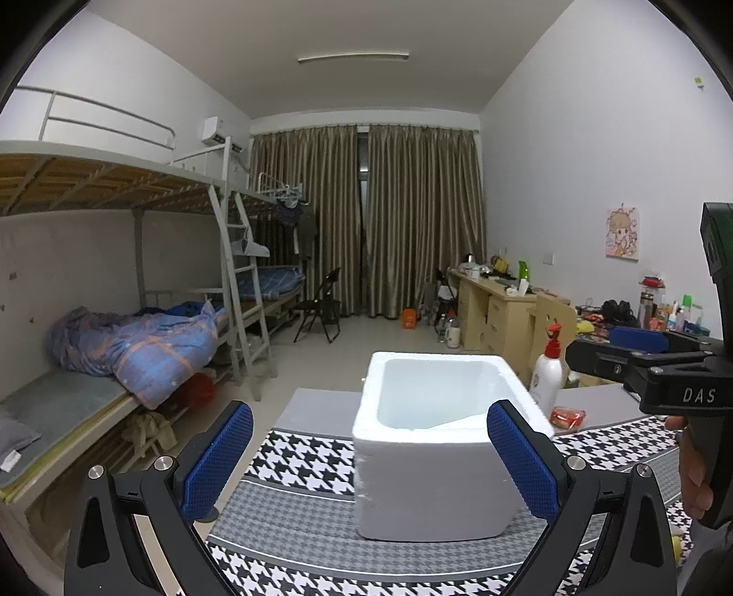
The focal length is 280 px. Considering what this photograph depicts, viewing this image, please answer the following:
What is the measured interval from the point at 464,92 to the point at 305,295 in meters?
3.584

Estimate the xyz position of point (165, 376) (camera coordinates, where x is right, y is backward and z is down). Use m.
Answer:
(-0.865, -0.959, 0.316)

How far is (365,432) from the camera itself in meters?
0.203

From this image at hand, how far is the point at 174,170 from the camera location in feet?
3.740

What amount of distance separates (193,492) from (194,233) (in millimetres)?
3298

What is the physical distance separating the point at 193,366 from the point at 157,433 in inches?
19.85

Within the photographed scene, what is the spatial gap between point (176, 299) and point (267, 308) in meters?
0.909

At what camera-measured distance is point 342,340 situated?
3.032 m

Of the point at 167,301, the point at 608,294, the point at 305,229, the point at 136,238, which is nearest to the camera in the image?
the point at 608,294

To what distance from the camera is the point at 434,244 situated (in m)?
3.754

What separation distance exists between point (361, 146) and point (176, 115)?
99.09 inches

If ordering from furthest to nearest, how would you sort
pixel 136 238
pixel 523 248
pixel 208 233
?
1. pixel 208 233
2. pixel 523 248
3. pixel 136 238

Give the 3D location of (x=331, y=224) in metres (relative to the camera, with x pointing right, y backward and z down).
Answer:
(-0.473, -3.771, -0.999)

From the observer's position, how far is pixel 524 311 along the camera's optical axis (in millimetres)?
1700

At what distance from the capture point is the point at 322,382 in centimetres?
210.1

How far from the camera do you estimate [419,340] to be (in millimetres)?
3048

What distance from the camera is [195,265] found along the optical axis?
8.880ft

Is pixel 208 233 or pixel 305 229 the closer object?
pixel 208 233

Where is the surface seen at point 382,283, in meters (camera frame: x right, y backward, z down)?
(0.216, -3.871, -0.204)

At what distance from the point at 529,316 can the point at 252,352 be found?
1882mm

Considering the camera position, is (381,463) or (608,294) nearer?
(381,463)

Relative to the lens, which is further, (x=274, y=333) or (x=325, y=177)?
(x=325, y=177)

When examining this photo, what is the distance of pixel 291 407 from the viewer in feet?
1.657
